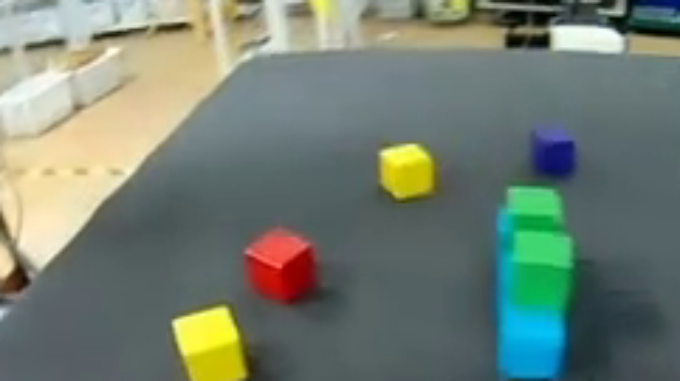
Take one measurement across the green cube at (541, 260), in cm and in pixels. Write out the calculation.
Physical size ≈ 4.1 cm
Endpoints: (537, 310), (544, 231)
Apparent size = √((544 - 537)² + (310 - 231)²) = 79 px
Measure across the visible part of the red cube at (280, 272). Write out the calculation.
Physical size ≈ 4.5 cm
Endpoints: (280, 230), (280, 300)
Apparent size = 300 - 230 = 70 px
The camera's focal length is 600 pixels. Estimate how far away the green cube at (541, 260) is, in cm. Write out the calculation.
Distance = focal length × physical size / apparent size = 600 × 4.1 / 79 = 31.1 cm
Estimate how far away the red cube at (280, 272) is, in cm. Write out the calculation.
Distance = focal length × physical size / apparent size = 600 × 4.5 / 70 = 38.6 cm
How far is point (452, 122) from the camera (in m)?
0.59
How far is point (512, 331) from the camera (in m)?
0.29
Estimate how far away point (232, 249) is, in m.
0.43
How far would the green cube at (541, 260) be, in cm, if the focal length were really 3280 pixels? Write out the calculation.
Distance = focal length × physical size / apparent size = 3280 × 4.1 / 79 = 170.2 cm
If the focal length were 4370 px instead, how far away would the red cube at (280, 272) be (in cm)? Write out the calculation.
Distance = focal length × physical size / apparent size = 4370 × 4.5 / 70 = 280.9 cm
